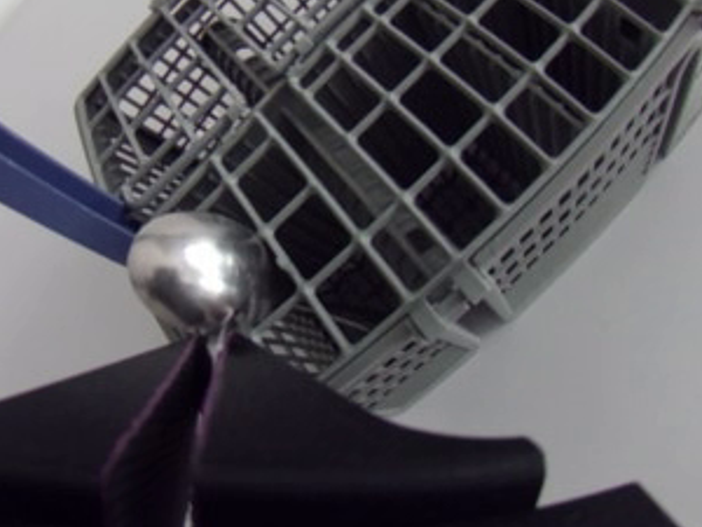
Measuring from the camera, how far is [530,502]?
0.05m

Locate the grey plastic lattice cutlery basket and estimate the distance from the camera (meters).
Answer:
(490, 87), 0.120 meters

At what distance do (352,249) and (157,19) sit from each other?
11.9 cm

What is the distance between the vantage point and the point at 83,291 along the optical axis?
0.32 metres

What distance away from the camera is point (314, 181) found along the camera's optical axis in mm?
125

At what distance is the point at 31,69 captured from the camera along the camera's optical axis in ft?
1.38

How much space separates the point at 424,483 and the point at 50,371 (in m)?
0.34

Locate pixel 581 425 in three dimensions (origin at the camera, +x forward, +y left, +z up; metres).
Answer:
(0.196, -0.096, -0.066)

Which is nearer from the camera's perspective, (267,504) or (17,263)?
(267,504)

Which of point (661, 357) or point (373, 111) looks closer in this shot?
point (373, 111)

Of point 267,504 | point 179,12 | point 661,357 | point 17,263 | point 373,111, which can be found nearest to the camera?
point 267,504

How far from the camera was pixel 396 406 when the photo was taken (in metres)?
0.21

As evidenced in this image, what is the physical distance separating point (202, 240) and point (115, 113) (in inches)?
3.26

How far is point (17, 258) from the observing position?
35.5 centimetres

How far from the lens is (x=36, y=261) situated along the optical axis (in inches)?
13.54

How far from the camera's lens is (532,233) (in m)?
0.13

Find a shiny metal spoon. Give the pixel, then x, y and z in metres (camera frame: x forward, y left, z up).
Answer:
(190, 272), at (0.109, 0.034, -0.002)

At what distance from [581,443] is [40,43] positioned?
544mm

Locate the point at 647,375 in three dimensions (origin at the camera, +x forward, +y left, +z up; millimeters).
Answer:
(189, -123, -47)
